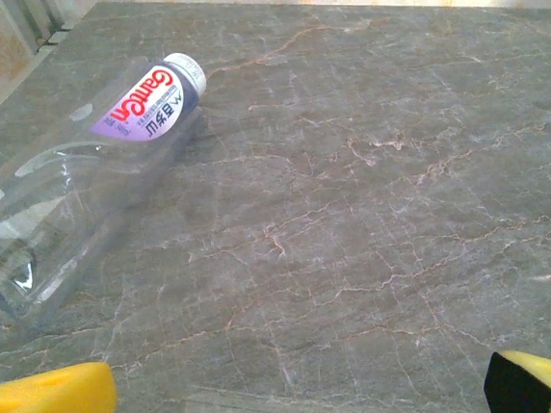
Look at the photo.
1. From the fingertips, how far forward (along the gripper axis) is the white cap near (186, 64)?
19 cm
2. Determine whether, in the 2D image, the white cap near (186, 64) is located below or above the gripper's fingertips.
above
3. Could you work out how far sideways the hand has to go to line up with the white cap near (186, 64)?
7 cm to the left
